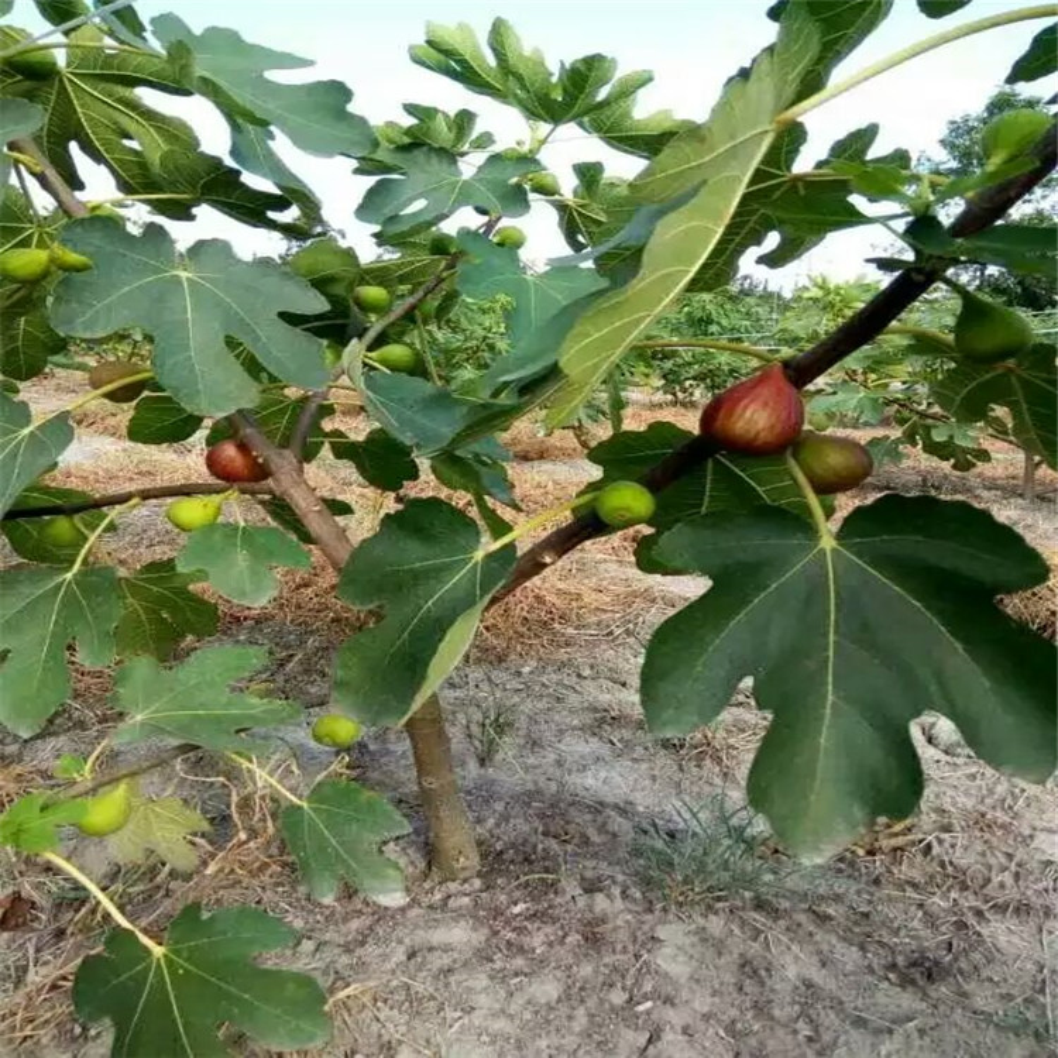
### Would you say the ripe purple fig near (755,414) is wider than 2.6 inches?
no

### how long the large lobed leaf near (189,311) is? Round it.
approx. 7 inches

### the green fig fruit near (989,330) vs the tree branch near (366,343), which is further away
the tree branch

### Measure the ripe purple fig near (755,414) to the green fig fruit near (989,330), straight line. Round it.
approx. 5 inches

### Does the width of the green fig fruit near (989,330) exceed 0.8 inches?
yes

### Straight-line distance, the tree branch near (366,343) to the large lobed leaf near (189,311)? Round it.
approx. 5 inches

